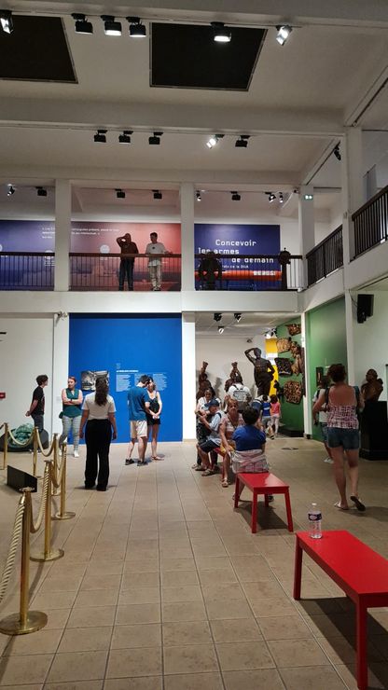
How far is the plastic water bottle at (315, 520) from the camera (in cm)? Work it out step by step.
Edges: (314, 502), (314, 538)
True size ≈ 25.9 cm
Apparent size = 538 - 502 = 36 px
Focal length ≈ 470 px
Distance from the camera = focal length * true size / apparent size = 470 * 25.9 / 36 = 338.1 cm
